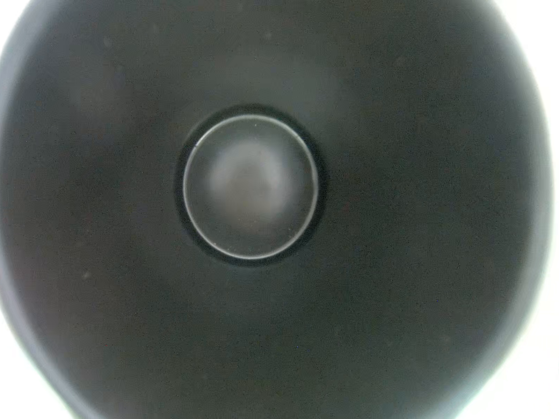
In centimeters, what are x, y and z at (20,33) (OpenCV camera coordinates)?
(-5.5, -3.6, 4.2)

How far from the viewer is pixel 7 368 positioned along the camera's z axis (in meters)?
0.135

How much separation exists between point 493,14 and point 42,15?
0.317 feet

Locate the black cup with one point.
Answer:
(251, 189)

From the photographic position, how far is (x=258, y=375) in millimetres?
69

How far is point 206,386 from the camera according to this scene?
0.063 m

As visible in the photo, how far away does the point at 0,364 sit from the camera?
0.440 feet

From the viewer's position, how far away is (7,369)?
0.135 metres

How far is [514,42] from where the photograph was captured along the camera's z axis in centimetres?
5.9

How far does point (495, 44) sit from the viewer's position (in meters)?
0.061

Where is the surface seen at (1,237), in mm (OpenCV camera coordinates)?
(-63, 6, 43)

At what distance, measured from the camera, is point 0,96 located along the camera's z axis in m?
0.042
